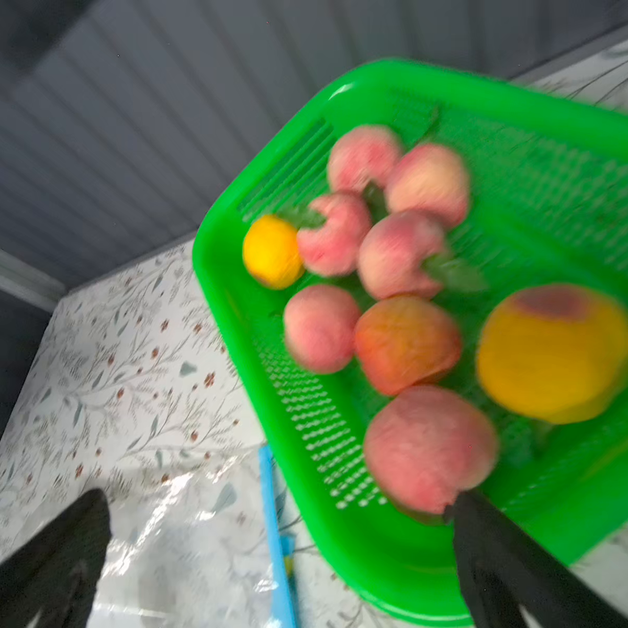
Relative to the peach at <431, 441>, does the gripper go away from or toward it when sliding slightly left in the camera's view?
away from
Ignoring the half of the frame that the part of the green basket at <619, 203> is in, which half remains to look at, right or left?
left
Which way should the camera turn, left or right, for the peach to still be visible after whatever is at the centre of the current view has left the frame?
right
